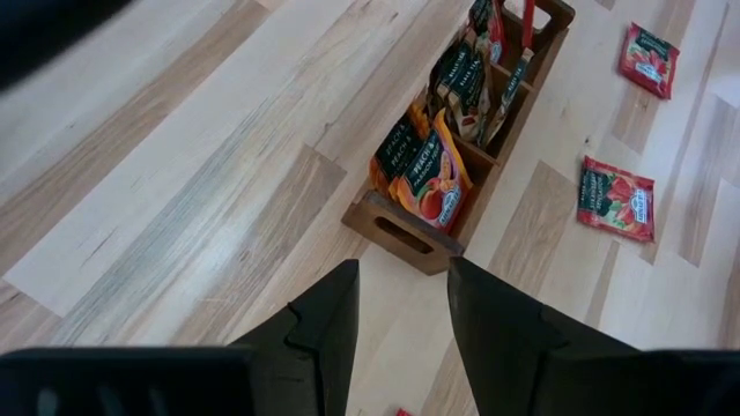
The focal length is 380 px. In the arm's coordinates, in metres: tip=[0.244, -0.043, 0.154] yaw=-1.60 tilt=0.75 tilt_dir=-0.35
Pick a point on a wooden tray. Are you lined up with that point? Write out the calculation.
Wooden tray: at (430, 253)
Where the gripper would land if it went straight down: (322, 318)
Error right in the picture ≈ 0.062 m
Error up in the picture ≈ 0.038 m
Picture right, in the arm's axes = (cos(yaw), sin(yaw)) = (cos(-1.60), sin(-1.60)) = (-0.029, -1.000)
Picture up, in the arm's axes = (-sin(yaw), cos(yaw)) = (1.000, -0.029)
Move = error right * picture right + error up * picture up = 0.062 * (-0.029, -1.000) + 0.038 * (1.000, -0.029) = (0.036, -0.063) m
New position = tip + move = (0.244, -0.043) + (0.036, -0.063) = (0.280, -0.106) m
Distance to move = sqrt(0.036^2 + (-0.063)^2) = 0.073 m
Lined up (within 0.02 m)? 0.073 >= 0.02, so no
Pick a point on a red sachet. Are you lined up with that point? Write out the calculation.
Red sachet: at (615, 201)
Where the gripper would land if it went straight down: (322, 318)
Error right in the picture ≈ 0.255 m
Error up in the picture ≈ 0.102 m
Picture right, in the arm's axes = (cos(yaw), sin(yaw)) = (cos(-1.60), sin(-1.60)) = (-0.029, -1.000)
Picture up, in the arm's axes = (-sin(yaw), cos(yaw)) = (1.000, -0.029)
Move = error right * picture right + error up * picture up = 0.255 * (-0.029, -1.000) + 0.102 * (1.000, -0.029) = (0.095, -0.258) m
New position = tip + move = (0.244, -0.043) + (0.095, -0.258) = (0.339, -0.301) m
Distance to move = sqrt(0.095^2 + (-0.258)^2) = 0.275 m
Lined up (within 0.02 m)? 0.275 >= 0.02, so no
